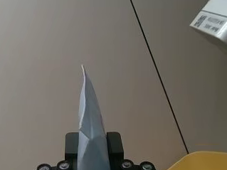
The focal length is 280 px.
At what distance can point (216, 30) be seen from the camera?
0.399 ft

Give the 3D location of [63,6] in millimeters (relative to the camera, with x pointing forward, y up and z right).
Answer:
(488, 139, -88)

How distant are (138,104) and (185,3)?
278mm

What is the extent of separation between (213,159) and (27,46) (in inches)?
16.88

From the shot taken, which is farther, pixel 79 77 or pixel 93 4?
pixel 93 4

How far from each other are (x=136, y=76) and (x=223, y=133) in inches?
11.43

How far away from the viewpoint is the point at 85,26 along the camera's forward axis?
50.9 centimetres

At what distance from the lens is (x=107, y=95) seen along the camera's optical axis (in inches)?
20.44

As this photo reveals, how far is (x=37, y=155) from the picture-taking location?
0.430 m

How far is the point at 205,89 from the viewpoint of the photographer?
2.228 ft

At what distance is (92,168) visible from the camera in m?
0.145

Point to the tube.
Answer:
[90,110]

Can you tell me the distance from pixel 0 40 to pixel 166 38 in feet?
1.163

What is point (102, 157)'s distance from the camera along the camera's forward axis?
0.149 m

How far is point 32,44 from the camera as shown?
447 millimetres

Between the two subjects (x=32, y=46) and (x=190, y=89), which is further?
(x=190, y=89)

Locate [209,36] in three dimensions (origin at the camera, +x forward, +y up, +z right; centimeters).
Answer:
(13.0, 2.2, 4.3)

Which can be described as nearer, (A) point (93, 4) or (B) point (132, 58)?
(A) point (93, 4)
